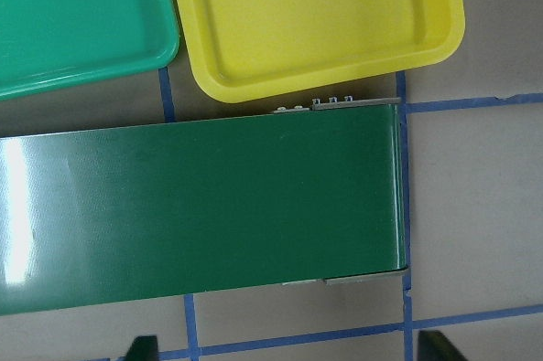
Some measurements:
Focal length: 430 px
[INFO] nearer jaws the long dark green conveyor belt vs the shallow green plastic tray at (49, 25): the long dark green conveyor belt
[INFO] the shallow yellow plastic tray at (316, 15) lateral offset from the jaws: right by 4.9 centimetres
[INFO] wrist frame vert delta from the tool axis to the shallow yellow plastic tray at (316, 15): up by 19.8 centimetres
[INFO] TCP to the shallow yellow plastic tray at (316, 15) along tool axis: 28.0 centimetres
